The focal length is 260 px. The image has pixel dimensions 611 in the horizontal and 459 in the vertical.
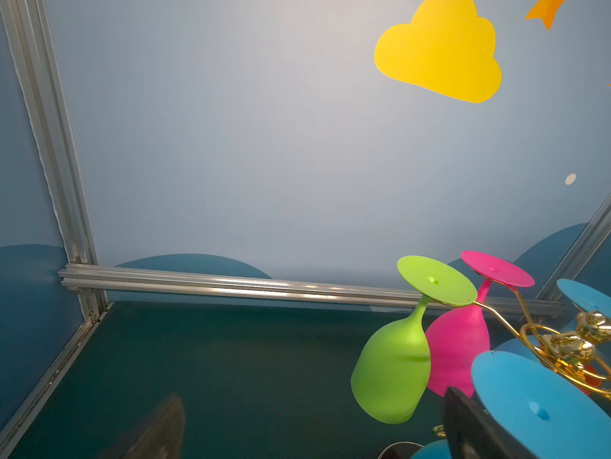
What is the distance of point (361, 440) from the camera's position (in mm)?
380

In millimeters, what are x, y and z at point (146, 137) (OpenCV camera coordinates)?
(-254, -134, 432)

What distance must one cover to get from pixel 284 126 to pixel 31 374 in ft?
1.726

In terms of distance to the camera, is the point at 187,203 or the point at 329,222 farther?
the point at 329,222

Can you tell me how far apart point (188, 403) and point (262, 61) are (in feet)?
1.647

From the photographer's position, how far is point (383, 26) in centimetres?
42.8

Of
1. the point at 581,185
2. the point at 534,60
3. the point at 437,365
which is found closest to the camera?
the point at 437,365

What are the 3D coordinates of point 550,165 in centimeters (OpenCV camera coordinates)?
(54.1, -12.9, 57.4)

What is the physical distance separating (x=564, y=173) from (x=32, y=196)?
3.341 feet

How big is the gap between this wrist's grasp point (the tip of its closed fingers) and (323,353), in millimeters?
464

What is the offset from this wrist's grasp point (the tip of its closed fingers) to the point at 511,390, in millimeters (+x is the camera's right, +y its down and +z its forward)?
(119, 27, 51)

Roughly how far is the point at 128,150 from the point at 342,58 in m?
0.370

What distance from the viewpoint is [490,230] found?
2.046 ft

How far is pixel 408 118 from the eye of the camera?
48.8 centimetres

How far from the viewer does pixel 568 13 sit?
46.1cm

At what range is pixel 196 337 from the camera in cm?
48.9

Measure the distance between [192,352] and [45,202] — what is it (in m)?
0.327

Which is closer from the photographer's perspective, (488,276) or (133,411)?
(488,276)

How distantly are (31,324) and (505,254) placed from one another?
98.6 cm

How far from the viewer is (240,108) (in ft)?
1.438

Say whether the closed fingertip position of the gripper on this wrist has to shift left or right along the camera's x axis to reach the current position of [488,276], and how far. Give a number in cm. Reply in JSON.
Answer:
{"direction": "right", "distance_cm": 19.5}

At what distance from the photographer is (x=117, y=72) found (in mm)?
395

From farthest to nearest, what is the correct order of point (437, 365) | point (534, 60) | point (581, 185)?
point (581, 185) > point (534, 60) > point (437, 365)

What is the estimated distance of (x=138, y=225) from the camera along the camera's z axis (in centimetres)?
48.3

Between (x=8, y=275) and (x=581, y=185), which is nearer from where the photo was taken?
(x=8, y=275)

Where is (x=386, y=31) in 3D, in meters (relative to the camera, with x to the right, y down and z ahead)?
(0.127, -0.285, 0.431)

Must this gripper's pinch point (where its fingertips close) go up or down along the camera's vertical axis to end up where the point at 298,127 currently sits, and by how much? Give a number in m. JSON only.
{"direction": "up", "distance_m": 0.220}
